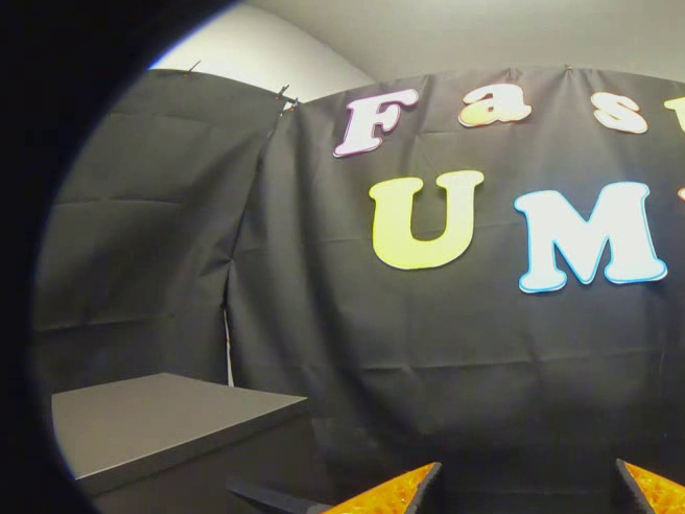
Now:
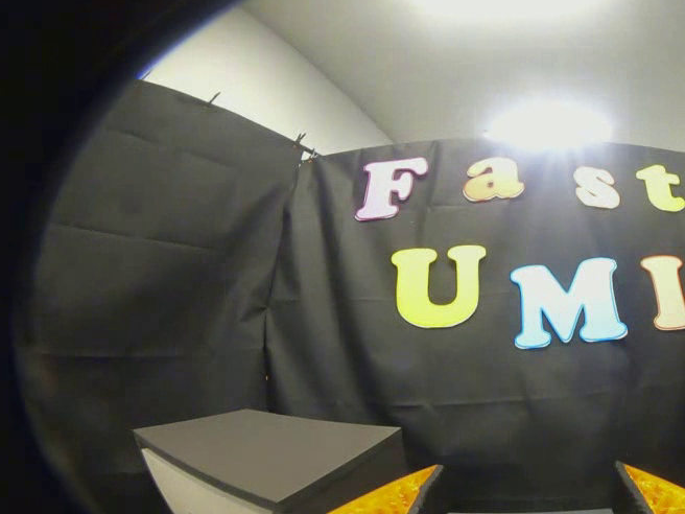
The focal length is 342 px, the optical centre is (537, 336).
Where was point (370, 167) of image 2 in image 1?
[353, 104]
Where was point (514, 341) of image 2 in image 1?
[518, 282]
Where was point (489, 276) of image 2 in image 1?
[487, 205]
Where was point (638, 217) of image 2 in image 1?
[671, 145]
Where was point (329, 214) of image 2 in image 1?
[306, 155]
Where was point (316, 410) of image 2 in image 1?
[279, 375]
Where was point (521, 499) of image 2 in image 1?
[527, 492]
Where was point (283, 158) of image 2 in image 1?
[262, 109]
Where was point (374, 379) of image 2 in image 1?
[344, 336]
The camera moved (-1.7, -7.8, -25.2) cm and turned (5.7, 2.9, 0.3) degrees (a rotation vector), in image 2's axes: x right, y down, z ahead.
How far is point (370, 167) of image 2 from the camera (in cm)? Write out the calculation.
Match in image 1: (353, 104)
Lens distortion: too large to triangulate
Estimated depth ≈ 110.5 cm
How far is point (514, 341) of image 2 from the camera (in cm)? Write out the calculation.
Match in image 1: (518, 282)
Lens distortion: too large to triangulate
Estimated depth ≈ 105.6 cm
